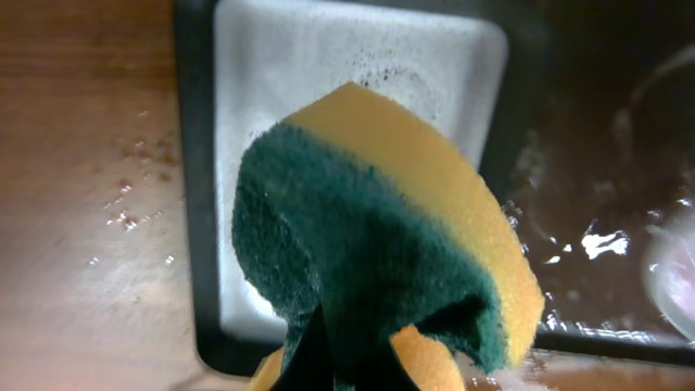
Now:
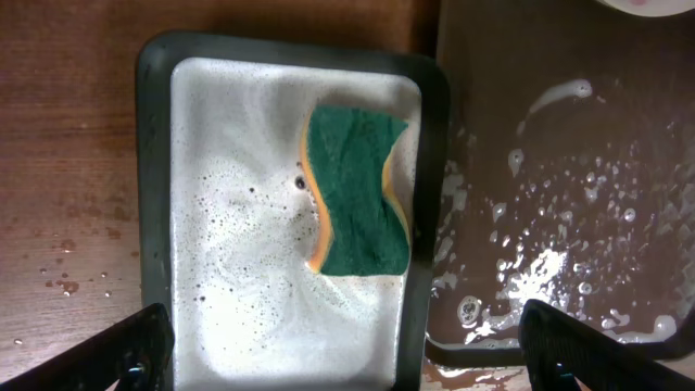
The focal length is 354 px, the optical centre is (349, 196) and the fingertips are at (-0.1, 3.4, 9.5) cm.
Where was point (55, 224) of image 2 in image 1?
[112, 162]
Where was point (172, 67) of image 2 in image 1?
[214, 4]
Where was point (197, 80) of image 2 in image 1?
[242, 18]
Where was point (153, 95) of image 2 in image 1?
[194, 36]
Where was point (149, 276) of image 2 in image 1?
[196, 221]
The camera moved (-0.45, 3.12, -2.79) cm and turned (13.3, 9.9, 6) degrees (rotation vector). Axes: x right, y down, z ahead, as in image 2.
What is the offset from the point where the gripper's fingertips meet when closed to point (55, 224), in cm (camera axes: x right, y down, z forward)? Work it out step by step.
In image 1: (112, 162)
Lens distortion: small
Corrected for the turn = (112, 162) rotated by (-13.3, -9.9, -6) degrees = (8, 279)
Disparity in y = 279 - 224 = 55 px
Pixels from centre = 279 - 196 = 83 px
Depth = (focal length · move down - pixels from centre · move ahead) / disparity = (354 · 3.12 - 83 · (-2.79)) / 55 = (1104.48 - (-231.57)) / 55 = 1336.05 / 55 = 24.3 cm
Right of the camera ≈ -20.5 cm
Down from the camera ≈ 1.9 cm
From the fingertips = (right, down, depth) - fingertips = (-20.5, 1.9, 24.3) - (-0.1, 3.4, 9.5) = (-20.4, -1.5, 14.8) cm
Is that point where the fingertips would close? no
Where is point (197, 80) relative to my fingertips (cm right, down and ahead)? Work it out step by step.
In image 1: (242, 18)
Lens distortion: small
Corrected for the turn = (242, 18) rotated by (-13.3, -9.9, -6) degrees = (169, 118)
Disparity in y = 118 - 80 = 38 px
Pixels from centre = 118 - 196 = -78 px
Depth = (focal length · move down - pixels from centre · move ahead) / disparity = (354 · 3.12 - (-78) · (-2.79)) / 38 = (1104.48 - 217.62) / 38 = 886.86 / 38 = 23.3 cm
Right of the camera = (x - centre x) · depth / focal length = (197 - 349) · 23.3 / 354 = -10.0 cm
Down from the camera = (y - centre y) · depth / focal length = (80 - 196) · 23.3 / 354 = -7.6 cm
From the fingertips = (right, down, depth) - fingertips = (-10.0, -7.6, 23.3) - (-0.1, 3.4, 9.5) = (-9.9, -11.0, 13.8) cm
Is that point where the fingertips would close? no
